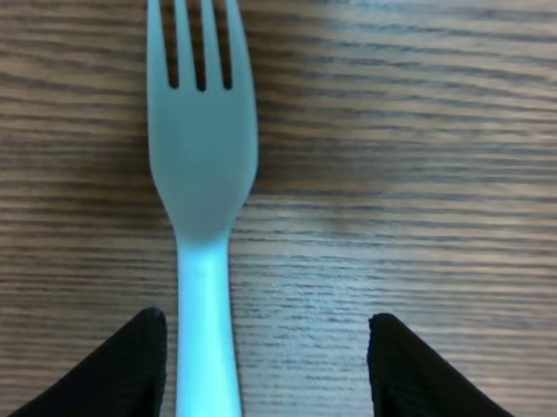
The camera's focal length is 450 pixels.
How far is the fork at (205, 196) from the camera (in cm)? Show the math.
Actual size ≈ 2.1 cm
Edges: (161, 198), (248, 195)
Apparent size = sqrt((248 - 161)^2 + (198 - 195)^2) = 87 px
Distance = focal length * actual size / apparent size = 450 * 2.1 / 87 = 10.9 cm
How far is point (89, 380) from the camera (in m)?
0.063
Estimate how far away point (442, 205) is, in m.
0.113
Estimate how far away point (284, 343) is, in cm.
12.6
